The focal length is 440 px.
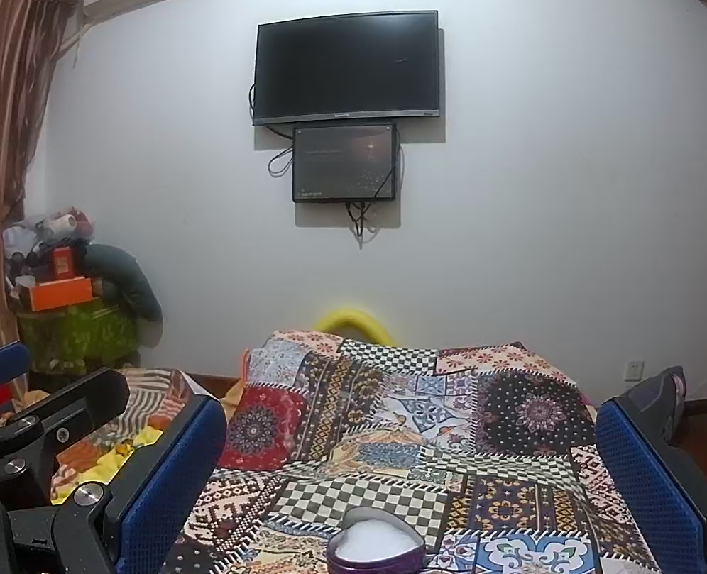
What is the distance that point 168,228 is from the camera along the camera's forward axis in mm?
1842

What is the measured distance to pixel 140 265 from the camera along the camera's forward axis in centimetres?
190.2

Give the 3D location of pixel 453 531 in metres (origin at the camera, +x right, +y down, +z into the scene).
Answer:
(0.109, 0.288, 0.449)

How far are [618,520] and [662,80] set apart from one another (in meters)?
1.720

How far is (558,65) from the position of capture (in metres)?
1.417

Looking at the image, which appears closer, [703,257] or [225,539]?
[225,539]

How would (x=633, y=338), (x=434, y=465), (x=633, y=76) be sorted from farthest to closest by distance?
(x=633, y=338) > (x=633, y=76) > (x=434, y=465)

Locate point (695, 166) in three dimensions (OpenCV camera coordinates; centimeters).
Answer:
(140.6, -50.7, 136.5)

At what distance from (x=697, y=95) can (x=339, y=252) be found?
5.552 ft

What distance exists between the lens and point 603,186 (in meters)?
1.473

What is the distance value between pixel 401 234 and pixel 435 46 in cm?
73.9

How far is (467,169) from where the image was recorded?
156.9 cm

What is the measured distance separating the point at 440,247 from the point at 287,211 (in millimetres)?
623

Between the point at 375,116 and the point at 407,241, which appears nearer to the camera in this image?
the point at 375,116

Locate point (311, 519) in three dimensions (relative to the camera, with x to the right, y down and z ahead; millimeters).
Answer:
(-57, 280, 477)

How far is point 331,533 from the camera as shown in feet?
1.472

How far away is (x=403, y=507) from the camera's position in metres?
0.490

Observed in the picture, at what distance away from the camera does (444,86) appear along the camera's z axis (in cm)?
151.8

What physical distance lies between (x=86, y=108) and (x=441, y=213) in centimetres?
186.3

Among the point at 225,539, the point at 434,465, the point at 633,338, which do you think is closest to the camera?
the point at 225,539

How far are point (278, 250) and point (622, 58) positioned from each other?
1630mm

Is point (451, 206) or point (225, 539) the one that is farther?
point (451, 206)

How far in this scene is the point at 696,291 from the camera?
1.459 metres
